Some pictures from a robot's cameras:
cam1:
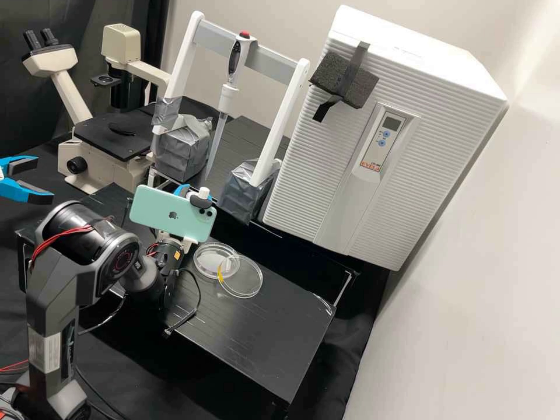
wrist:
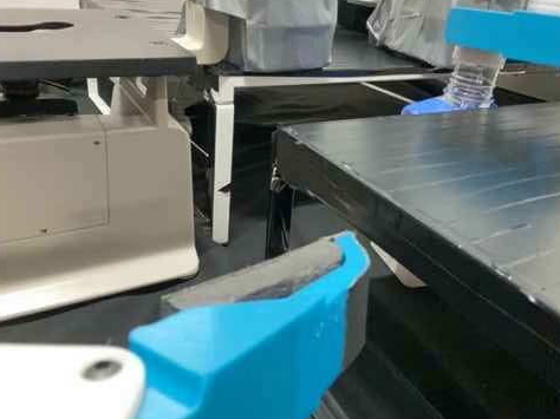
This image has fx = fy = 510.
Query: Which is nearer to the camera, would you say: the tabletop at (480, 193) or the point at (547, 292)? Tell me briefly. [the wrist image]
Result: Closer: the point at (547, 292)
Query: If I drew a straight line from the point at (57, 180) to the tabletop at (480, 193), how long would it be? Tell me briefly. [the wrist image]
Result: About 270 mm.
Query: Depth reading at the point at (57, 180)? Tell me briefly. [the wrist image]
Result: Close to 354 mm.
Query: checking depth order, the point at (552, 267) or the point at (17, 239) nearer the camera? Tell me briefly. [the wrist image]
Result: The point at (552, 267) is nearer the lens.
